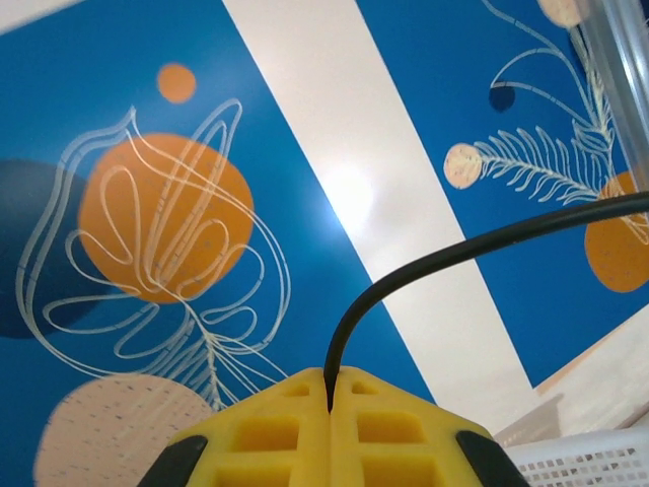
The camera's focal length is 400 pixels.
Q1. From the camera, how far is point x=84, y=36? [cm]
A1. 35.3

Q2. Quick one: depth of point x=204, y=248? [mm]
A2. 396

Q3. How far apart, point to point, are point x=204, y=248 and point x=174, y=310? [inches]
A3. 2.7

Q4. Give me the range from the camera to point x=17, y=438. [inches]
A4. 14.6

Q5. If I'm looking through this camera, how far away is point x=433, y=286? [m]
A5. 0.463

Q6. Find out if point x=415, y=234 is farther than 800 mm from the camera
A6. no

